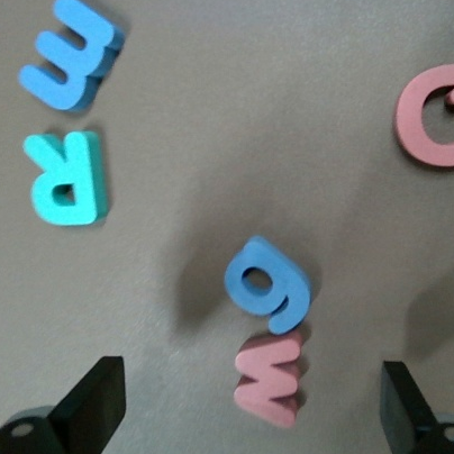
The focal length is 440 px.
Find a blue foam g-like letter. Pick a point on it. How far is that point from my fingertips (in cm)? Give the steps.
Where the fingertips would meet: at (253, 381), depth ≈ 16.4 cm
Blue foam g-like letter: at (283, 301), depth ≈ 15.9 cm
Forward = object depth - fingertip depth = 15.9 - 16.4 = -0.5 cm
Right of the fingertips ≈ 1.1 cm
Down from the fingertips ≈ -3.1 cm
Total distance = sqrt(forward^2 + right^2 + down^2) = sqrt((-0.5)^2 + 1.1^2 + (-3.1)^2) = 3.3 cm
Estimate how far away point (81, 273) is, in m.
0.17
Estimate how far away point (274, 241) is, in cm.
16.1
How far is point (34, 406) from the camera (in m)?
0.19
